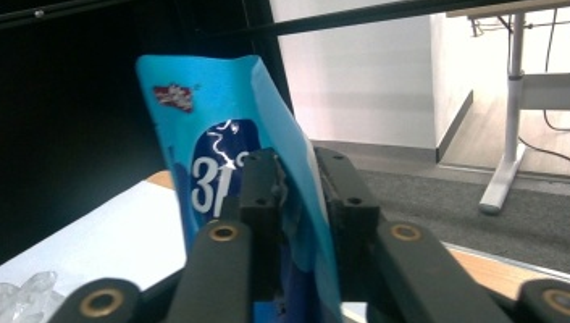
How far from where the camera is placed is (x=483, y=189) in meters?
1.450

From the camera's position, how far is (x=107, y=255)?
0.476m

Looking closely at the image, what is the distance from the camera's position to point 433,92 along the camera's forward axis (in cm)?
154.7

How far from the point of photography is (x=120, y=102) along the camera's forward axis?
1383 millimetres

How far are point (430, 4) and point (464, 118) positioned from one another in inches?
52.61

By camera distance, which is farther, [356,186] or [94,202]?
[94,202]

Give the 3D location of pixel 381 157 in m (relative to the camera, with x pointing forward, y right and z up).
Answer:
(1.828, 0.492, 0.021)

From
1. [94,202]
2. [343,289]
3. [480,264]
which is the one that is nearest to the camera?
[343,289]

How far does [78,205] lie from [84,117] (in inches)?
13.50

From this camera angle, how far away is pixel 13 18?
0.990 metres

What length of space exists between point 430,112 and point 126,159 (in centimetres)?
134.4

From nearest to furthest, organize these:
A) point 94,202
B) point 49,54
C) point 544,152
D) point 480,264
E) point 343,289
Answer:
point 343,289 < point 480,264 < point 49,54 < point 94,202 < point 544,152

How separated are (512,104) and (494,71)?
3.835 feet

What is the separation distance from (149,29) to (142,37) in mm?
43

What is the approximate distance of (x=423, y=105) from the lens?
160.4cm

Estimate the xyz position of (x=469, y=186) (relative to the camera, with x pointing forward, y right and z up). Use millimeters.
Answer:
(1489, 755, -103)

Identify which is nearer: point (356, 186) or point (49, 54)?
point (356, 186)

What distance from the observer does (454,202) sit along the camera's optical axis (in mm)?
1424

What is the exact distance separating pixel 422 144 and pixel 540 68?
54.4 cm

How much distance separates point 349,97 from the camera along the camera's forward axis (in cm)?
178.9

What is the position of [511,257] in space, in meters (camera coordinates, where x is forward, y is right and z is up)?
(1.152, 0.713, -0.304)

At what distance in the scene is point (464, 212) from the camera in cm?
136.6
